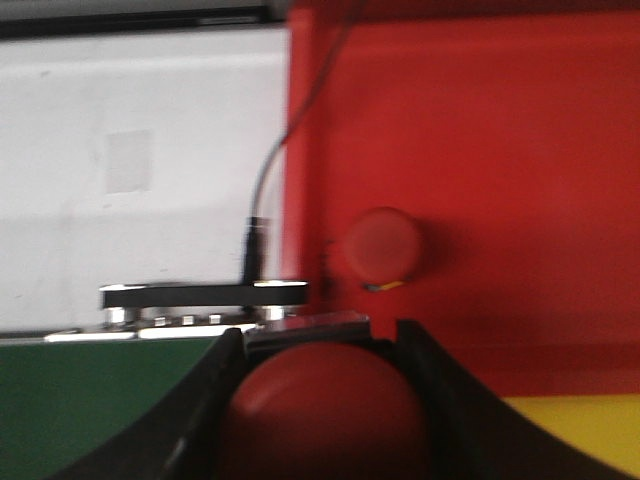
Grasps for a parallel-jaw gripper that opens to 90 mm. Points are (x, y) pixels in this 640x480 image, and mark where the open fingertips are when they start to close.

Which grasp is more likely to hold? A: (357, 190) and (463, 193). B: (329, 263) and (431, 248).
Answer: B

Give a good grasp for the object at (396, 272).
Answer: [[335, 216], [424, 287]]

